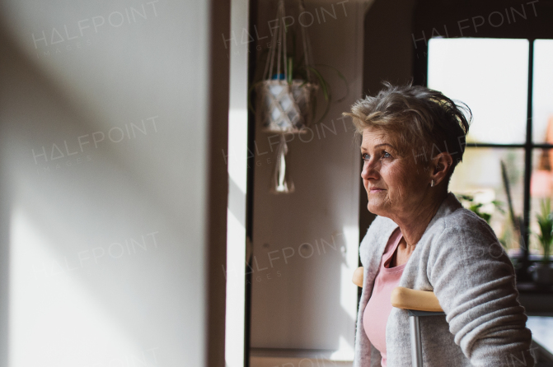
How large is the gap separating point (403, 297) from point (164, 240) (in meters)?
0.72

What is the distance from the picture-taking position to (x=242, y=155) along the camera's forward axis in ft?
7.62

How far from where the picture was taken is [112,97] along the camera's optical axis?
880 millimetres

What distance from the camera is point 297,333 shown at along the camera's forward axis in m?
2.56

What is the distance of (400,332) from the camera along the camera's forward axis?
5.05 ft

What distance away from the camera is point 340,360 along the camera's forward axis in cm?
247

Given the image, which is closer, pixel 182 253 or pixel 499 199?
pixel 182 253

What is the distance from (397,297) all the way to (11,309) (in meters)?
0.82

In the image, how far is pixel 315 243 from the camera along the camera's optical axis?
2572 millimetres

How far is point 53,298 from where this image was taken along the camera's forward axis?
884 millimetres

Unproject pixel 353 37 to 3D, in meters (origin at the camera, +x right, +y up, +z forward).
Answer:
(0.26, 0.51, 2.59)

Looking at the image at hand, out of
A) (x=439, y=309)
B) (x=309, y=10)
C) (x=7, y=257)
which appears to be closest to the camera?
(x=7, y=257)

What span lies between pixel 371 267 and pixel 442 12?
2713 mm

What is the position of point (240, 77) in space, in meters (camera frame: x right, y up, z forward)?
(-0.12, 0.34, 2.36)

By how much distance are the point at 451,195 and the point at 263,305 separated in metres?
1.09

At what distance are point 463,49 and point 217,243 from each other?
11.8ft

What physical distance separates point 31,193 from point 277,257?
1.73 m

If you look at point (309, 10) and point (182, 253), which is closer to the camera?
point (182, 253)

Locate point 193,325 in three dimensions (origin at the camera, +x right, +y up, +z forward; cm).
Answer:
(-10, -18, 89)

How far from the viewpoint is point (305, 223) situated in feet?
8.44

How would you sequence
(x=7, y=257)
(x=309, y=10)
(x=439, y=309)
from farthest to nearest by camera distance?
(x=309, y=10) > (x=439, y=309) > (x=7, y=257)

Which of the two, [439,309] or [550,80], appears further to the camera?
[550,80]

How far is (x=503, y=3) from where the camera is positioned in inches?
165
